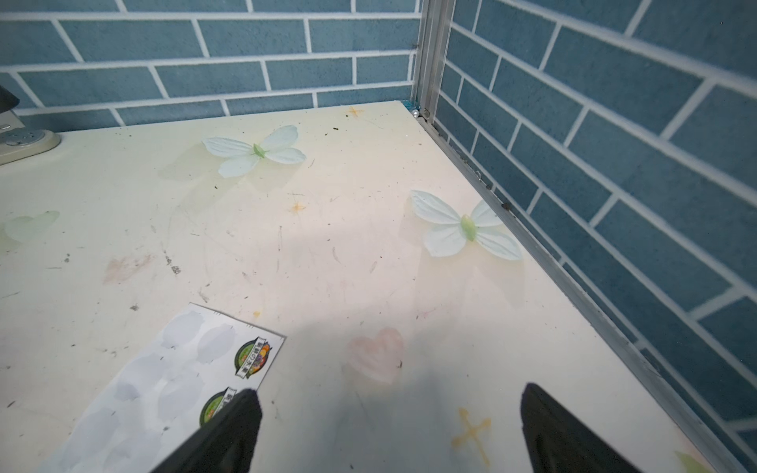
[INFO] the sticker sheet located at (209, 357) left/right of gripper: Left.
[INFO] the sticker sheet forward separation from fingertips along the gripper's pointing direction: 2.2 inches.
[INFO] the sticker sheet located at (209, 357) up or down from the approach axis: Down.
